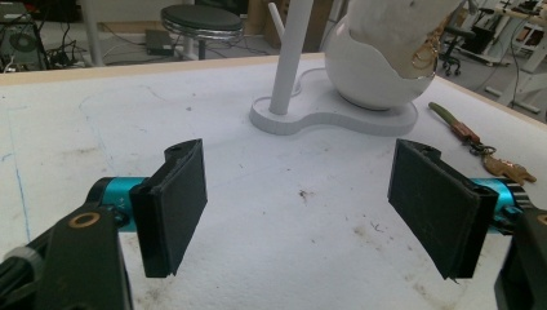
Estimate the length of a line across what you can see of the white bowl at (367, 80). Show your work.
Physical size ≈ 12.1 cm
Opposite edges: (326, 45), (411, 100)
Size in the image = √((411 - 326)² + (100 - 45)²) = 101 px
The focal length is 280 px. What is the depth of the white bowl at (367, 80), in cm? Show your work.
Distance from the camera = focal length × physical size / size in the image = 280 × 12.1 / 101 = 33.5 cm
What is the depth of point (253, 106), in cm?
30.3
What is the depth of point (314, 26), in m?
2.443
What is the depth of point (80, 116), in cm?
25.5
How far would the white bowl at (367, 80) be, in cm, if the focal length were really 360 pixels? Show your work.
Distance from the camera = focal length × physical size / size in the image = 360 × 12.1 / 101 = 43.1 cm
